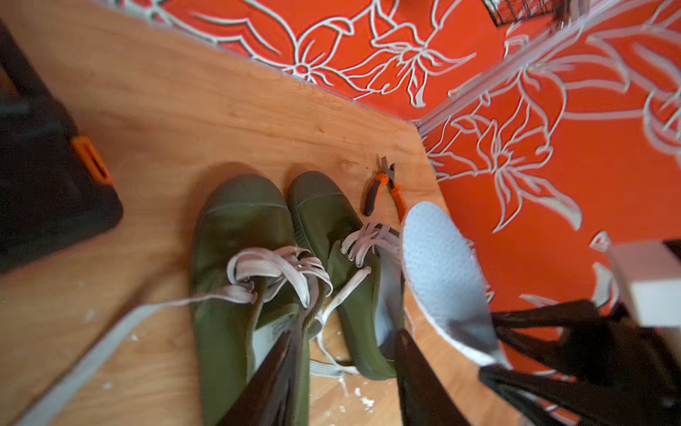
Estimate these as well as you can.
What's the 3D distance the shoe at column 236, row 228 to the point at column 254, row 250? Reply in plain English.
I get 5.8 centimetres.
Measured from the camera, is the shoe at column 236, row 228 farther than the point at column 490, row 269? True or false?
false
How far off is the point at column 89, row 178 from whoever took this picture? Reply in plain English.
15.7 centimetres from the camera.
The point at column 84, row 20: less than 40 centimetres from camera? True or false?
true
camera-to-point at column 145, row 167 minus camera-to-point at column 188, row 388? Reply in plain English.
About 3.5 centimetres further away.
